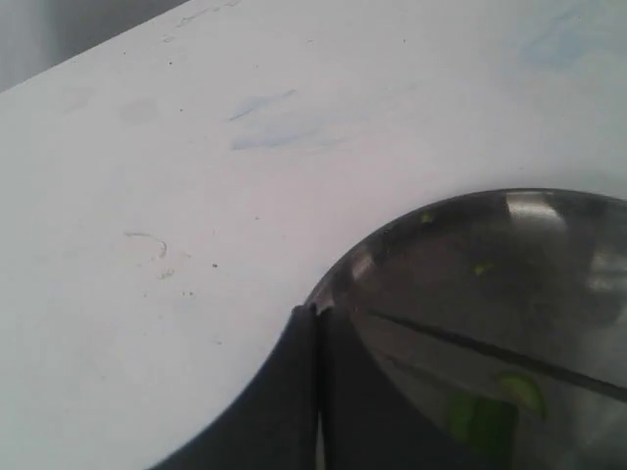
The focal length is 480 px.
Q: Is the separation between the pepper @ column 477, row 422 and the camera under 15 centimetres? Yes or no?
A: no
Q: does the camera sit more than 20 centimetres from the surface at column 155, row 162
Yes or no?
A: yes
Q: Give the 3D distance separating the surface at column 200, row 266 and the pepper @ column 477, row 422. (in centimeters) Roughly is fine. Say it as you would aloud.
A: seventeen centimetres
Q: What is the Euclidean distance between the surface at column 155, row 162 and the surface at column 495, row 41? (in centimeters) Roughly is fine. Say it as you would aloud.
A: twenty-seven centimetres
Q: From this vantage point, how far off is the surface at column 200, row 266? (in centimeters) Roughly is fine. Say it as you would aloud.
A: twenty-eight centimetres
